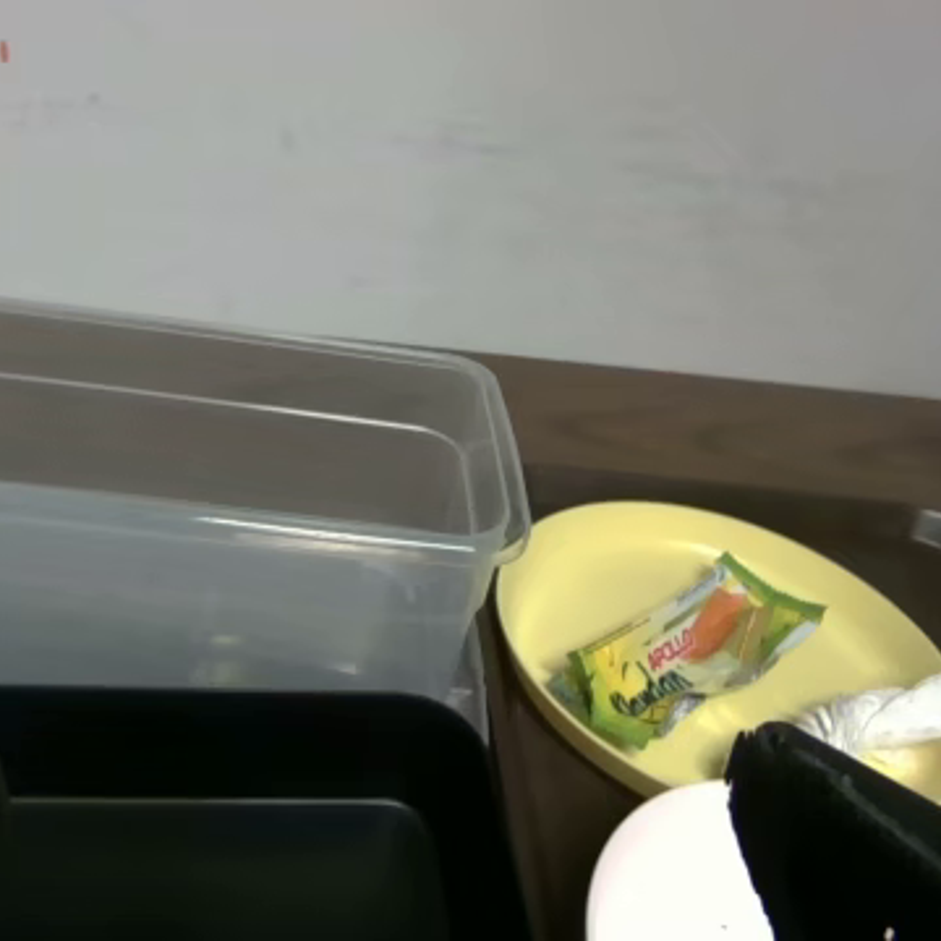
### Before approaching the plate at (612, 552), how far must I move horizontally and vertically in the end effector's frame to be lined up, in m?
You'd move 0.119 m to the right and 0.139 m down.

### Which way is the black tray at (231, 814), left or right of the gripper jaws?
Left, no doubt.

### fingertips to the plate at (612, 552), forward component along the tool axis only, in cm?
Approximately 27.4 cm.

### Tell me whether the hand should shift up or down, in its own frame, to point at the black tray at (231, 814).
The gripper should go down.

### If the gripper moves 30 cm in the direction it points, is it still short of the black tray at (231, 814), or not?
no

